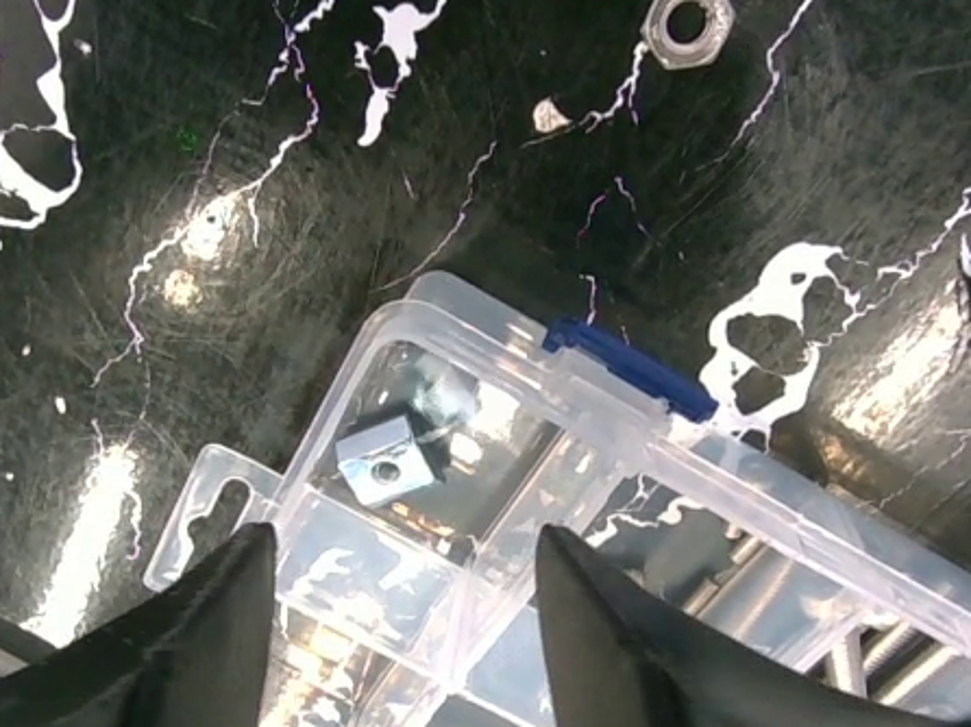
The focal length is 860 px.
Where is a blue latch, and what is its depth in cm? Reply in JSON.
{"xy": [630, 364], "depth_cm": 13.8}
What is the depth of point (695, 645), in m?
0.091
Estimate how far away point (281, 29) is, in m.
0.159
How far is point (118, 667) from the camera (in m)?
0.085
